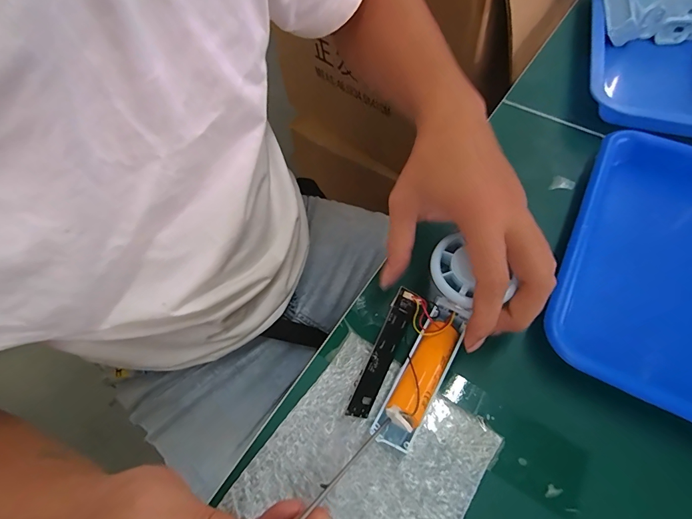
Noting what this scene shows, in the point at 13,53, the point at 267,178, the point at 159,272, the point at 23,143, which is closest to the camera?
the point at 13,53

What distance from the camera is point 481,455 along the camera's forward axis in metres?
0.242

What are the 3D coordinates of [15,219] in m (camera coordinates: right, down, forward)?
(-0.165, -0.020, 0.187)

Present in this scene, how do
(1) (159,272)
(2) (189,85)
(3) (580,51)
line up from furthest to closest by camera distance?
(3) (580,51)
(1) (159,272)
(2) (189,85)

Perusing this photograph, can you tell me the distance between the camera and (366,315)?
29.7 cm

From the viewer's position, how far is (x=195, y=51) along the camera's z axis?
217mm

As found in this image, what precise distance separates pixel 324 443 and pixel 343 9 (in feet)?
1.076

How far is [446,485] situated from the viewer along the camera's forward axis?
0.755 feet

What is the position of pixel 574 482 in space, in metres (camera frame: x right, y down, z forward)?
(0.141, 0.138, 0.232)

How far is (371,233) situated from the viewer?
0.489 metres

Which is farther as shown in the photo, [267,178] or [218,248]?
[267,178]

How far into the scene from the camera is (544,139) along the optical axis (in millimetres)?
396

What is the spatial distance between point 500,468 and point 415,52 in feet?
0.996

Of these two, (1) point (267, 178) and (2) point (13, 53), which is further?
(1) point (267, 178)

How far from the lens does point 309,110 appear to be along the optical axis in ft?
2.714

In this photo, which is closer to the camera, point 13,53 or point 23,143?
point 13,53

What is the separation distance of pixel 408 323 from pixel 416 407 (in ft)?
0.196

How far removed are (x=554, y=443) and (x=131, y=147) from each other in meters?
0.322

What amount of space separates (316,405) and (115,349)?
224 millimetres

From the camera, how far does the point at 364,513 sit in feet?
0.746

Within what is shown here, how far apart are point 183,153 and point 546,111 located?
380 millimetres

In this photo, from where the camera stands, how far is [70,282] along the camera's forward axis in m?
0.235

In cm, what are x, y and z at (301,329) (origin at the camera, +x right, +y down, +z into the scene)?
(-5.2, 8.2, 44.0)
